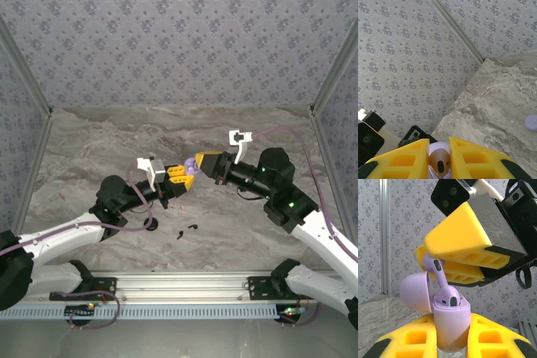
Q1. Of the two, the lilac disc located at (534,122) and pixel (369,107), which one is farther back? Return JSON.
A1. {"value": "pixel (369,107)"}

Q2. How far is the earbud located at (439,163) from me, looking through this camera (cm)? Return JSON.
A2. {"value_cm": 8.8}

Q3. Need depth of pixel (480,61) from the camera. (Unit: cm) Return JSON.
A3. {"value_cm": 94.9}

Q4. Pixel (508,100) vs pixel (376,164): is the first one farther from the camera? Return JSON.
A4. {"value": true}

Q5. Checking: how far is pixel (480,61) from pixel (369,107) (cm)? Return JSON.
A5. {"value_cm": 69.9}

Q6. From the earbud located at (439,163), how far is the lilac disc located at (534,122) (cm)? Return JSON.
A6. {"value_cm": 41.8}

